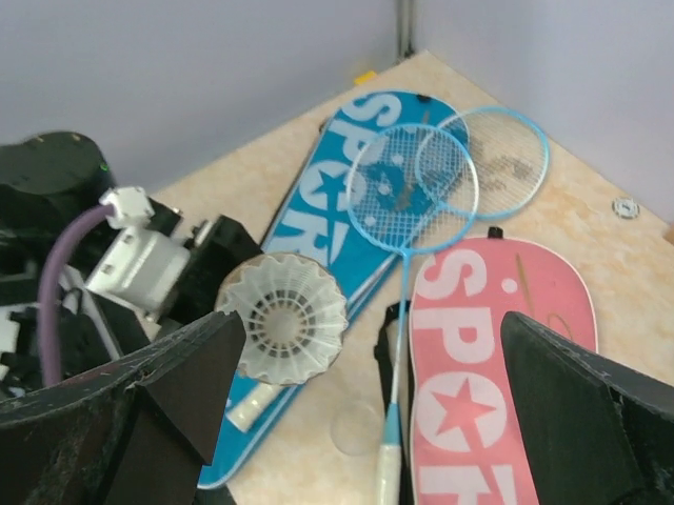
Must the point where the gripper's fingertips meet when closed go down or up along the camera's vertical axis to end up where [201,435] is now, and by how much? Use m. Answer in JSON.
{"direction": "down", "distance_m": 0.026}

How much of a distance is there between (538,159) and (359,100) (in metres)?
0.324

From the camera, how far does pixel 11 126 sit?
0.653 metres

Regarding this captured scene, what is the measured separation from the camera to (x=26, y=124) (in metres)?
0.663

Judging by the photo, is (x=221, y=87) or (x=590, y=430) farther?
(x=221, y=87)

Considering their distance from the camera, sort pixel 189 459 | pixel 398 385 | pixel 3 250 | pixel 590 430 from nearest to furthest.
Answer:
pixel 590 430
pixel 189 459
pixel 3 250
pixel 398 385

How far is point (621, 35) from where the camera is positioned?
0.557 metres

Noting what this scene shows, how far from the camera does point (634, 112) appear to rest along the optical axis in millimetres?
598

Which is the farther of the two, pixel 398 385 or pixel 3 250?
pixel 398 385

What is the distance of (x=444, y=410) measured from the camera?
20.40 inches

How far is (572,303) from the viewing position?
0.566 m

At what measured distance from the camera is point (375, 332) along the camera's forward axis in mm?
607

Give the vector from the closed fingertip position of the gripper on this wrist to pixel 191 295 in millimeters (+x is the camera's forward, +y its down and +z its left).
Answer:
(176, 8, 109)

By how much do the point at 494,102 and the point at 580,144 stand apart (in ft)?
0.595

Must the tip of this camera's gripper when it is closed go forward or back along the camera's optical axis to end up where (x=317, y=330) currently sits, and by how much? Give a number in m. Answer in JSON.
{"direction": "forward", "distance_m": 0.100}

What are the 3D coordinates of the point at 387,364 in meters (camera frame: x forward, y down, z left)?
(0.577, 0.143, -0.065)

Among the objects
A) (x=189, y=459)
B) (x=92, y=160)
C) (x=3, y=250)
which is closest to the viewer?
(x=189, y=459)

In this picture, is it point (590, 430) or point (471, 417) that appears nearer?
point (590, 430)

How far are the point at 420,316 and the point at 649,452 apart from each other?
52.9 cm

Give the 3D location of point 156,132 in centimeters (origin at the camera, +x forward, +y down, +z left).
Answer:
(78.1, -19.9, 29.7)

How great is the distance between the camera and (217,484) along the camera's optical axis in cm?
52.2

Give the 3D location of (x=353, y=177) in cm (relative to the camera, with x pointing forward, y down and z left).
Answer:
(71.7, -11.8, -2.7)

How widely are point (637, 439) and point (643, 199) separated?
2.426ft

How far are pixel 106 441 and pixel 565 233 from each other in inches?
27.28

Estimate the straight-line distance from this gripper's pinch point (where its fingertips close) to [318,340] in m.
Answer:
0.103

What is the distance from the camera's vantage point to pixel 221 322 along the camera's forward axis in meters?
0.135

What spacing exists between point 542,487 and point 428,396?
44.2 cm
